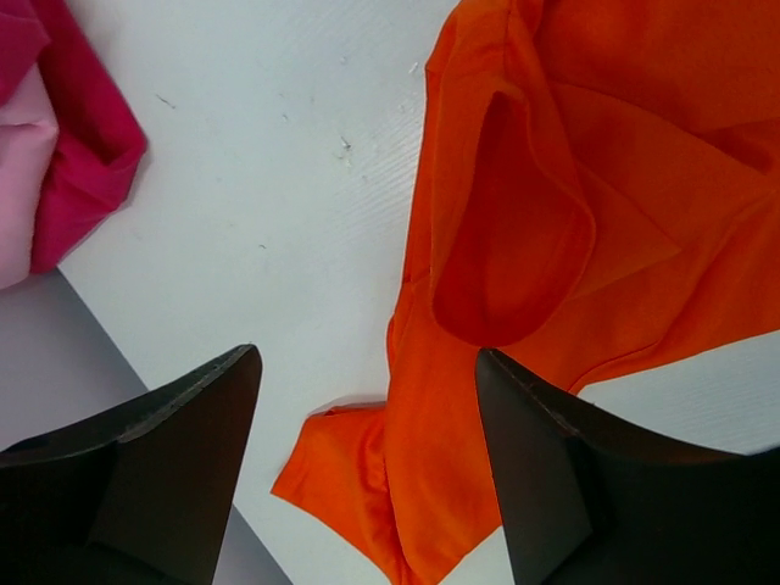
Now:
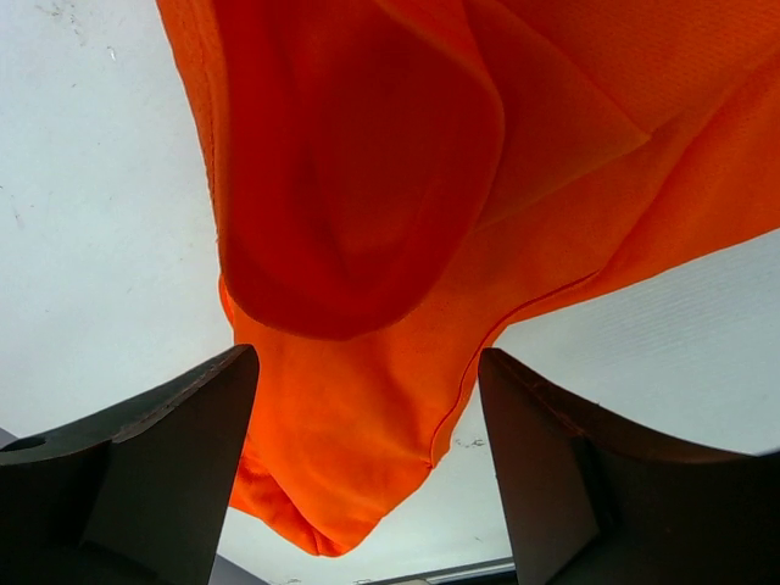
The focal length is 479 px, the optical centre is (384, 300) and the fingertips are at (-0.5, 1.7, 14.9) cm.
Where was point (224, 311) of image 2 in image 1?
[386, 346]
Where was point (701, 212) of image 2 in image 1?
[724, 308]
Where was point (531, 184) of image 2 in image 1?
[609, 272]
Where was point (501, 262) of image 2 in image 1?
[588, 327]
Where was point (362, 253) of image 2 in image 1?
[500, 306]
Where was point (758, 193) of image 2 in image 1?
[763, 298]
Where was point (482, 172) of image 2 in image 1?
[579, 262]
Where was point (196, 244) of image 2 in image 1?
[377, 299]
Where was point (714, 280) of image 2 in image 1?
[749, 368]
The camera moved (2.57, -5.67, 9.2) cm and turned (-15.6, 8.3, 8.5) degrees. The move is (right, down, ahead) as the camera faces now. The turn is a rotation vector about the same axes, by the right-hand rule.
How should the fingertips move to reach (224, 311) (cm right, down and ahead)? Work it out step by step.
In image 1: (386, 346)
Lens distortion: small
Corrected for the turn = (386, 346) rotated by (15.6, -8.3, -8.5) degrees = (313, 219)
Shift in y = 219 − 311 = -92 px
Pixels from centre = 219 − 300 = -81 px
Depth = (focal length × move down − pixels from centre × move ahead) / shift = (479 × (-5.67) − (-81) × 9.2) / (-92) = (-2715.93 − (-745.2)) / (-92) = -1970.73 / (-92) = 21.4 cm
Right of the camera = (x − centre x) × depth / focal length = (224 − 384) × 21.4 / 479 = -7.1 cm
Down from the camera = (y − centre y) × depth / focal length = (311 − 300) × 21.4 / 479 = 0.5 cm
Offset = (right, down, depth) − fingertips = (-7.1, 0.5, 21.4) − (-0.5, 1.7, 14.9) = (-6.6, -1.2, 6.5) cm
Is that point where the fingertips would close? no
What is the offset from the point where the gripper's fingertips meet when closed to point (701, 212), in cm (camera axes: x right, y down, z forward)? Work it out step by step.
In image 1: (724, 308)
Lens distortion: small
Corrected for the turn = (724, 308) rotated by (15.6, -8.3, -8.5) degrees = (629, 136)
Shift in y = 136 − 212 = -76 px
Pixels from centre = 136 − 300 = -164 px
Depth = (focal length × move down − pixels from centre × move ahead) / shift = (479 × (-5.67) − (-164) × 9.2) / (-76) = (-2715.93 − (-1508.8)) / (-76) = -1207.13 / (-76) = 15.9 cm
Right of the camera ≈ 10.7 cm
Down from the camera ≈ -3.0 cm
Offset = (right, down, depth) − fingertips = (10.7, -3.0, 15.9) − (-0.5, 1.7, 14.9) = (11.2, -4.7, 1.0) cm
Is that point where the fingertips would close? no
